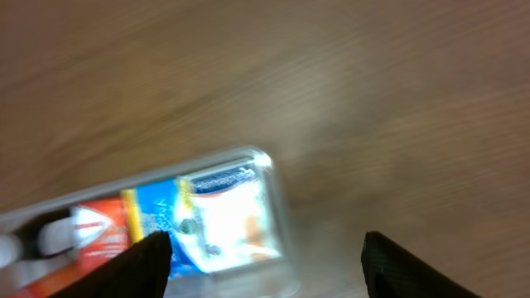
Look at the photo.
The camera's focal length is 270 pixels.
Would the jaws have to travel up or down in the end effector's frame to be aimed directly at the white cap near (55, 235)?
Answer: Down.
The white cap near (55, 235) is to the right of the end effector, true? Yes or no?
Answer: No.
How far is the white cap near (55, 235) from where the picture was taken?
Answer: 0.302 m.
